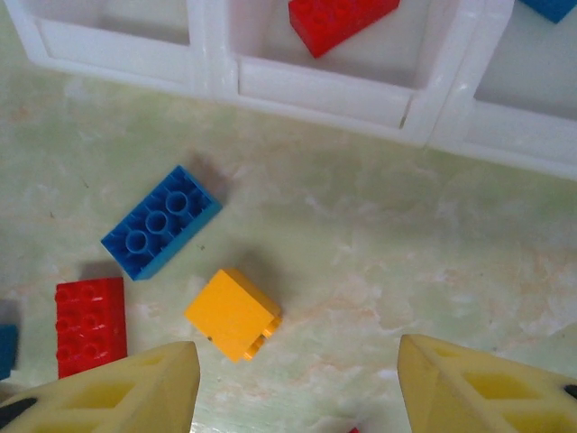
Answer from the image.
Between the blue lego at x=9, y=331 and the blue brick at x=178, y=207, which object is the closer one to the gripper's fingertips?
the blue brick
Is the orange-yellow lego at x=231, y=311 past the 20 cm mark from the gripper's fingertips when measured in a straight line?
nope
